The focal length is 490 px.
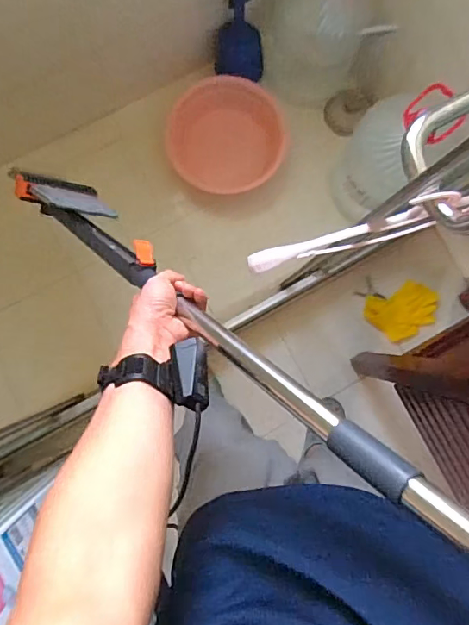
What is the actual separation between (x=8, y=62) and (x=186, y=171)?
1.735ft

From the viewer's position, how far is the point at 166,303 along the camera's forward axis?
1.841 feet

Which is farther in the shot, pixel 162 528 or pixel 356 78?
pixel 356 78

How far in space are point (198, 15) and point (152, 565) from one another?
4.365ft

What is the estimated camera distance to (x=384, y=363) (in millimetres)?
1299

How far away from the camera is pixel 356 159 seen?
1182 mm

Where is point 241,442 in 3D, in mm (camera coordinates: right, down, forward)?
(12, 198, 752)

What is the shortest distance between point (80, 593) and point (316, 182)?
141.1 cm

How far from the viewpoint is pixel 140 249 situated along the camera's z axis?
66.8cm

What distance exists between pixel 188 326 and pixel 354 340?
1031 millimetres

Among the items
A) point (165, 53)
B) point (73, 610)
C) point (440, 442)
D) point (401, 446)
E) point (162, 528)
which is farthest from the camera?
point (401, 446)

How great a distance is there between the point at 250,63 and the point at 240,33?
81 mm

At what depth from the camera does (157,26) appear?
4.134 feet

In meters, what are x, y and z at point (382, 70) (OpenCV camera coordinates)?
(0.423, -0.694, 1.353)

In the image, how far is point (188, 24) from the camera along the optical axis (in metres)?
1.28

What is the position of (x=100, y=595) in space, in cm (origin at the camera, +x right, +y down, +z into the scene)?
(-7.8, 16.6, 29.8)

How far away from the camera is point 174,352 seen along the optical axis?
48.9 cm

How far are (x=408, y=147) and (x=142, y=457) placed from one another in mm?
420

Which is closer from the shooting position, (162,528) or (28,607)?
(28,607)

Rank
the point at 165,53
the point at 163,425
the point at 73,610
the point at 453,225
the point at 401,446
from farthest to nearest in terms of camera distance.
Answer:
1. the point at 401,446
2. the point at 165,53
3. the point at 453,225
4. the point at 163,425
5. the point at 73,610

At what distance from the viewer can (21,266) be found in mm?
1517

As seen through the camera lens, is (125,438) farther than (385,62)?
No

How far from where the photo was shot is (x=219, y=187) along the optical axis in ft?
4.97
